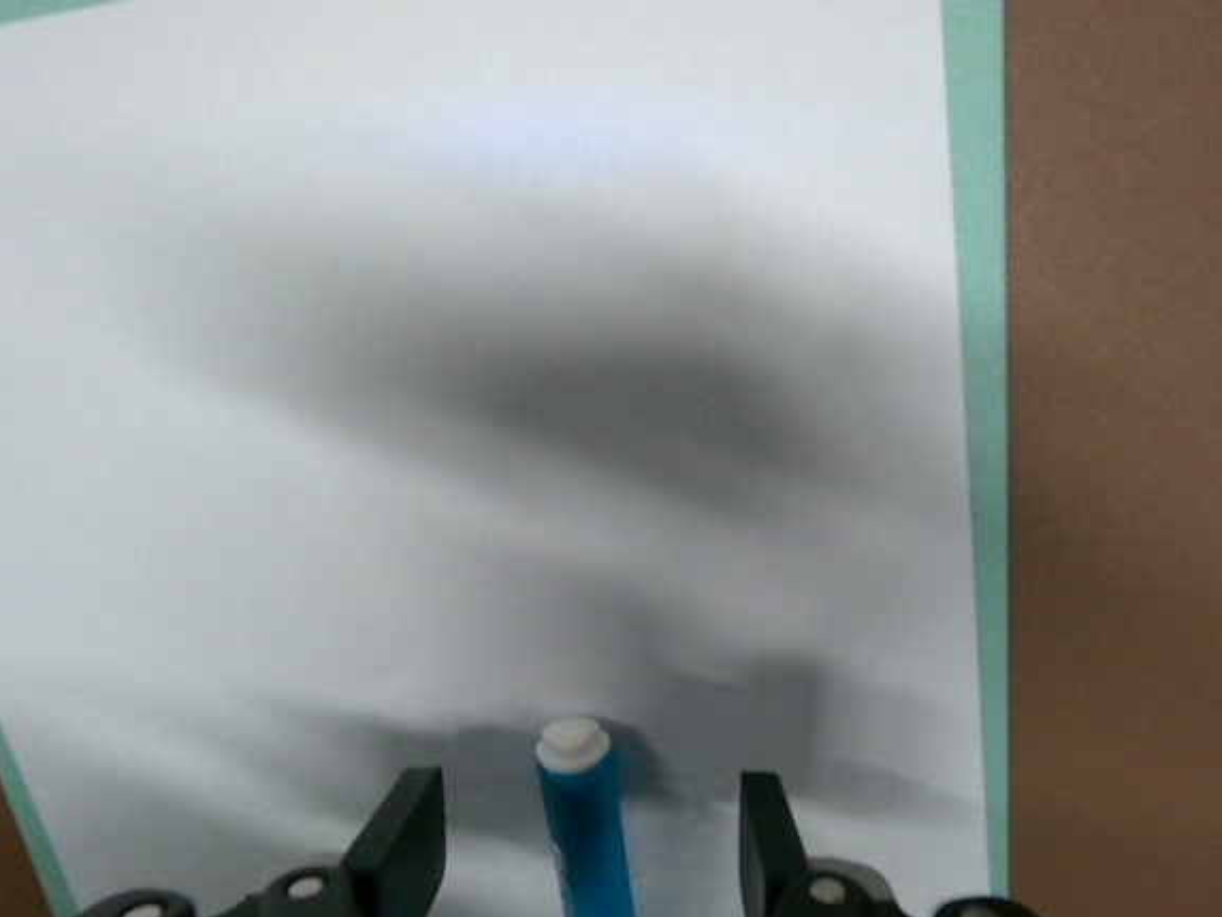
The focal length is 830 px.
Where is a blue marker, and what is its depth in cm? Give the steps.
Position in the image: (589, 896)
Edges: (557, 875), (627, 867)
Apparent span = √((627 − 557)² + (875 − 867)²) = 70 px
Physical span ≈ 1.5 cm
Distance from the camera = focal length × physical span / apparent span = 830 × 1.5 / 70 = 17.8 cm
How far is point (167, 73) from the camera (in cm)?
14.3
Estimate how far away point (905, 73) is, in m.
0.14
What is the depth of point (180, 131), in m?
0.14
